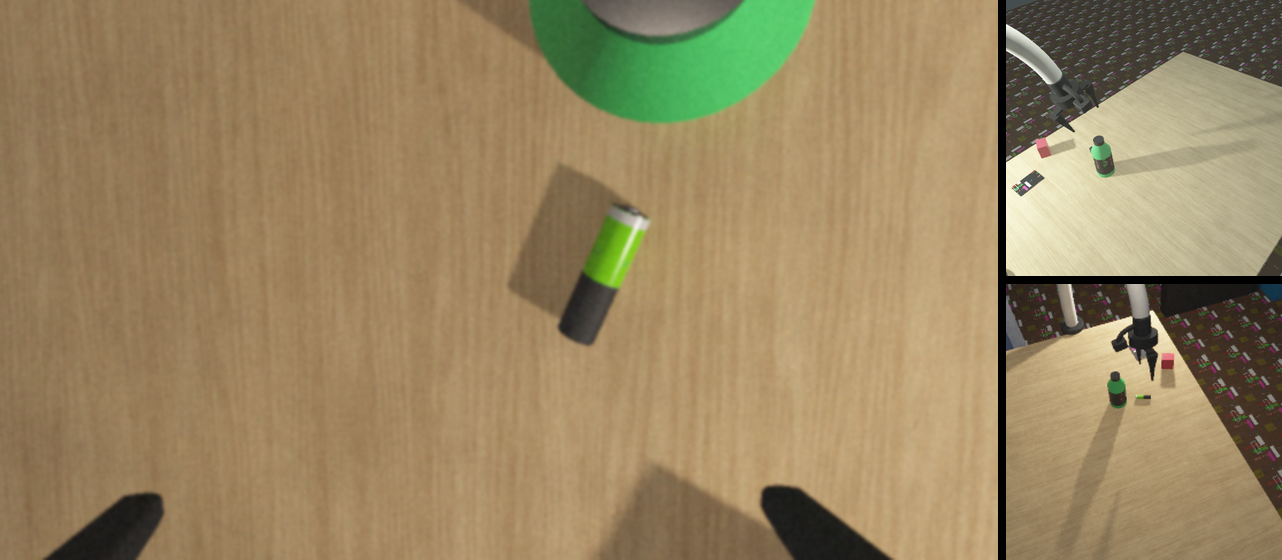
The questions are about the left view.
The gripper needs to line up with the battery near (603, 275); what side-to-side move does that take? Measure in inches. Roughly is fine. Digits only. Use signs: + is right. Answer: +2
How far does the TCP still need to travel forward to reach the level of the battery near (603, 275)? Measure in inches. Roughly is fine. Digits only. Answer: 5
